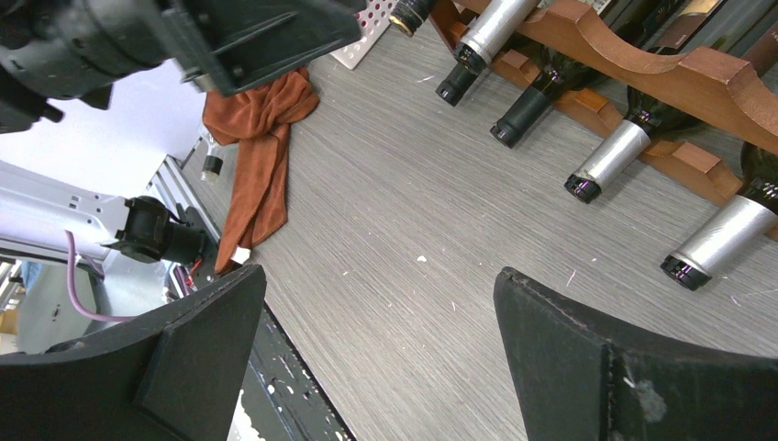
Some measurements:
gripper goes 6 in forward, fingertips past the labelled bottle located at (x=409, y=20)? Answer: Nope
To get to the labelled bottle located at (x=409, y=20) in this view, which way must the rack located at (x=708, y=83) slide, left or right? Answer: Left
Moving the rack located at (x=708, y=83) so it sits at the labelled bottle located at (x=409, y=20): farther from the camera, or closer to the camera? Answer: Farther
